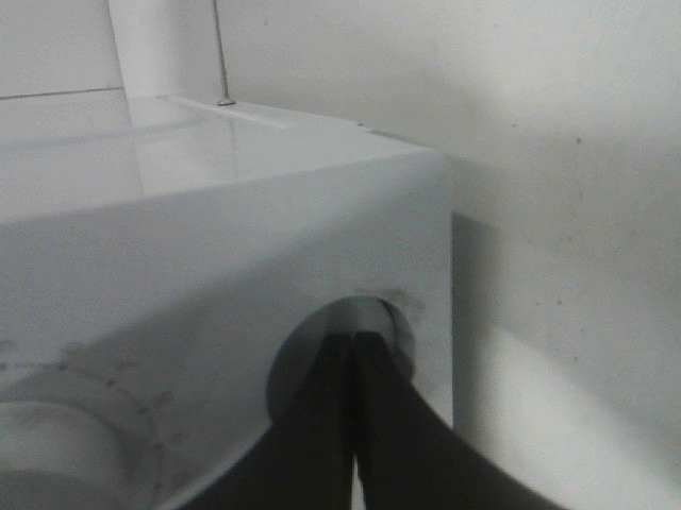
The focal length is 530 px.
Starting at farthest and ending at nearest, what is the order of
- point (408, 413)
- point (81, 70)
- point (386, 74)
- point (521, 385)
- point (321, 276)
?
point (81, 70)
point (386, 74)
point (521, 385)
point (321, 276)
point (408, 413)

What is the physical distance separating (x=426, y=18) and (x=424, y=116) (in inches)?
0.96

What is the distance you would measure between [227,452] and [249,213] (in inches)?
1.84

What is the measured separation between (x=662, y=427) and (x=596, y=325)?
0.80 inches

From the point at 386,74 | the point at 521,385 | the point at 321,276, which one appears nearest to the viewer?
the point at 321,276

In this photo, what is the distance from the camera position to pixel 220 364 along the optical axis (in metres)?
0.098

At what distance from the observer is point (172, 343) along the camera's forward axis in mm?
93

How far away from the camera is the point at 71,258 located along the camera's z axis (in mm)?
83

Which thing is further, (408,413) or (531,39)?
(531,39)

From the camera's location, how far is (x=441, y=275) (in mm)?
116

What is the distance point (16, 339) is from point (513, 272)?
0.323 ft

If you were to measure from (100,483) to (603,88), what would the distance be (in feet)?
0.344

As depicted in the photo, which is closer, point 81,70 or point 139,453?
point 139,453

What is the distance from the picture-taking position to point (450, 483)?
0.216ft

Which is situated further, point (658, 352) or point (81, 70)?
point (81, 70)

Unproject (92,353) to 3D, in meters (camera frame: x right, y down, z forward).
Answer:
(-0.040, 0.019, 0.087)

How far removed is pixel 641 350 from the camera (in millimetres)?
96

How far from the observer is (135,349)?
0.296ft

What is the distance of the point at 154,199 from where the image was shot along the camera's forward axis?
8.8 cm

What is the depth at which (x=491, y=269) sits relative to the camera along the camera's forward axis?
130 millimetres

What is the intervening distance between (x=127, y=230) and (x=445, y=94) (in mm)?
86

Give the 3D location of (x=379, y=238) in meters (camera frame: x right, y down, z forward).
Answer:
(0.008, 0.001, 0.107)

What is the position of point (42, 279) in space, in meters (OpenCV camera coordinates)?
(-0.046, 0.007, 0.082)
